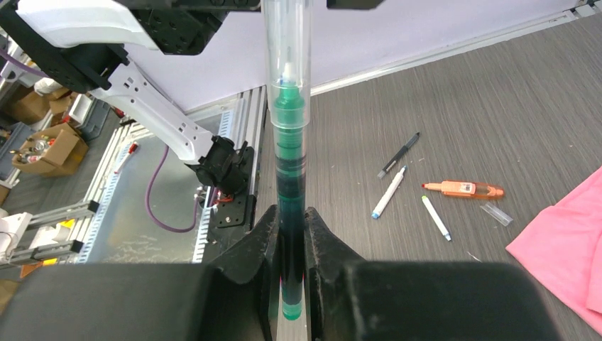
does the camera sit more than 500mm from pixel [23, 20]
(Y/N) N
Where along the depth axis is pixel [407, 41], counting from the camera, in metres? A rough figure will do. That's 0.72m.
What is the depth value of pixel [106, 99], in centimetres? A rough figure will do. I'd estimate 44cm.
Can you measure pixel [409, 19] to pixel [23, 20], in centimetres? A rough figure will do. The distance is about 67cm.
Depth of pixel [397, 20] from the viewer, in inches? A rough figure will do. I'd say 27in.
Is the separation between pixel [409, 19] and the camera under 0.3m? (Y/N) N
